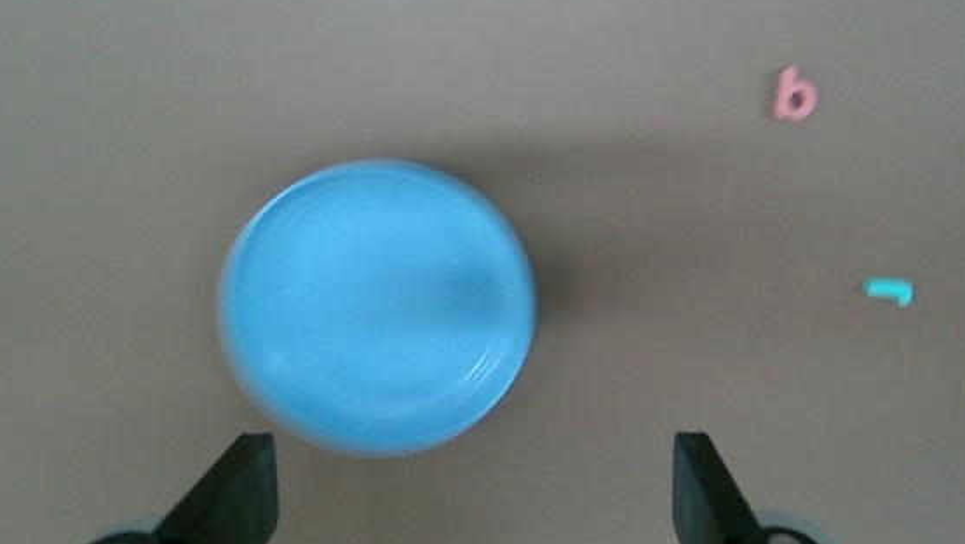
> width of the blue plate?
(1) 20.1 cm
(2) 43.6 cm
(1) 20.1 cm
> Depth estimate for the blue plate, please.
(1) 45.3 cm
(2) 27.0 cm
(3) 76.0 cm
(1) 45.3 cm
